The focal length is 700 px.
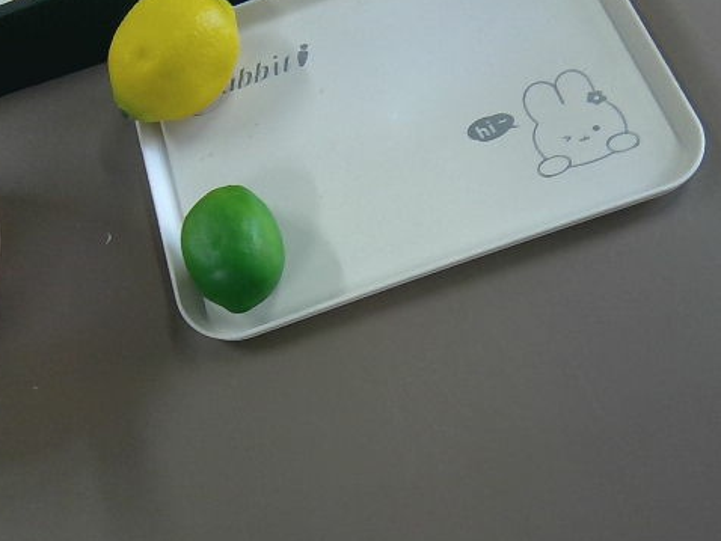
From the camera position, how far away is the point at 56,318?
422 mm

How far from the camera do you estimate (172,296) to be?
1.361ft

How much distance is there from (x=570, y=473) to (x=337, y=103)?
258 mm

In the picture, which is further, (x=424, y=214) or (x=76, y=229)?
(x=76, y=229)

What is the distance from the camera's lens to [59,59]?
48.0 cm

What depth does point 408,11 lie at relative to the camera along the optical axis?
0.46 meters

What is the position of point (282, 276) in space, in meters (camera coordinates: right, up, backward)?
(-0.044, -0.004, -0.404)

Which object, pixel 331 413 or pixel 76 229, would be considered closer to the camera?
pixel 331 413

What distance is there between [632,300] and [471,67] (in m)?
0.17

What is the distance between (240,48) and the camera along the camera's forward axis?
18.55 inches

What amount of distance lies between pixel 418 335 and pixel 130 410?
16.6cm

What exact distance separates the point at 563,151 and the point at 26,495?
0.36 metres

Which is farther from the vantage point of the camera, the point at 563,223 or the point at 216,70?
the point at 216,70

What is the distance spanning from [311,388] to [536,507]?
132mm

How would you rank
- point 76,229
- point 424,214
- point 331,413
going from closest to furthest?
1. point 331,413
2. point 424,214
3. point 76,229

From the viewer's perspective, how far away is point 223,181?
435 mm

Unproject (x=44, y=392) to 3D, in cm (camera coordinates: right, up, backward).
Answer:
(-18.1, -7.0, -40.6)

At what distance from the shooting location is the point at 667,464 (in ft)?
1.09

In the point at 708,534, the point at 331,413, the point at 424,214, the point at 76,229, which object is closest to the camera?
the point at 708,534

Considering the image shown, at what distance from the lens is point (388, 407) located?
36.8cm

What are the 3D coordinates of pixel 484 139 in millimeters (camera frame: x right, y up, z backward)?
(73, 77, -416)

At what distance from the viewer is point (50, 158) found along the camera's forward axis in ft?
1.53

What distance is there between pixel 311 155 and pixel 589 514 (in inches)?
10.05
